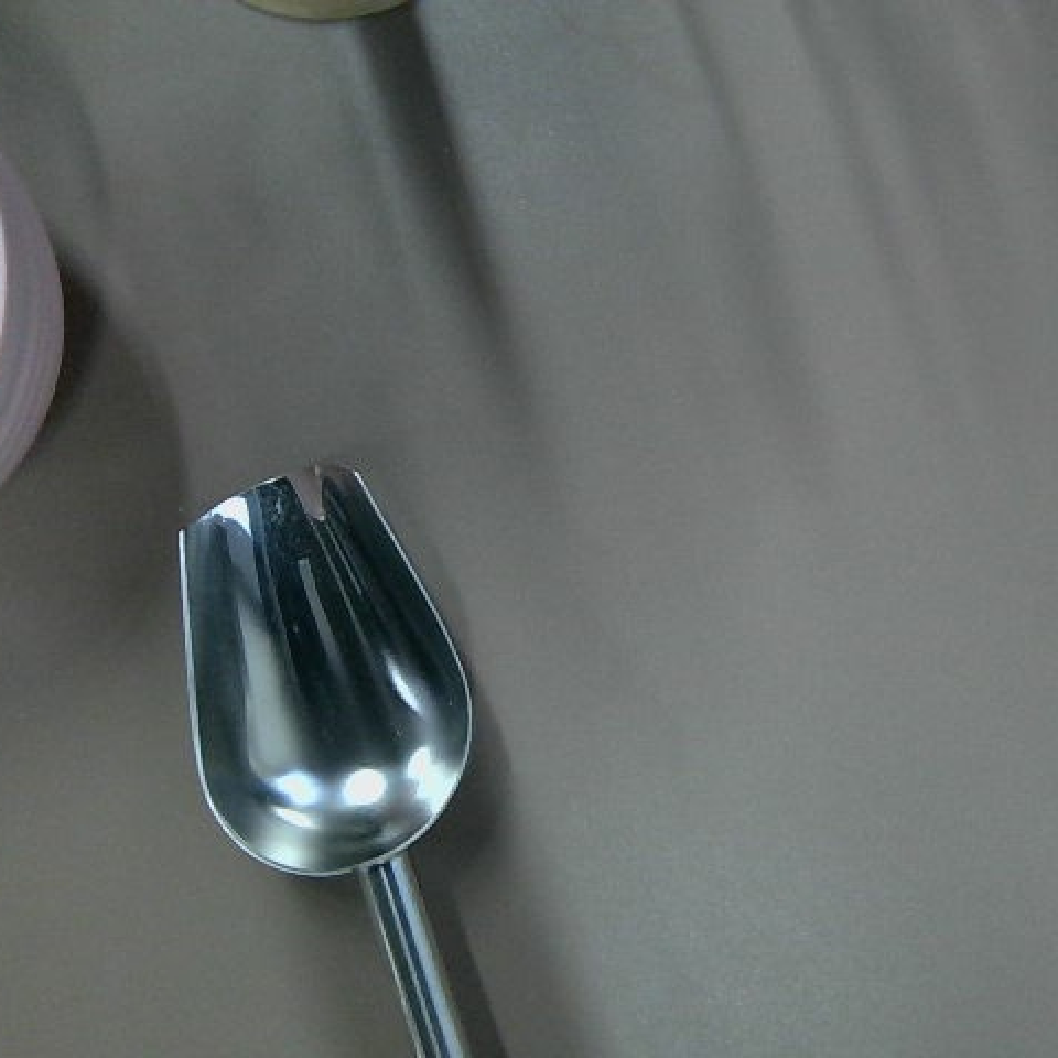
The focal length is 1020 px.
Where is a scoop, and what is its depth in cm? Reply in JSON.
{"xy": [331, 695], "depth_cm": 36.2}
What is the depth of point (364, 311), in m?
0.395
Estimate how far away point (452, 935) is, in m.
0.389
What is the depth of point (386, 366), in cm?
39.4
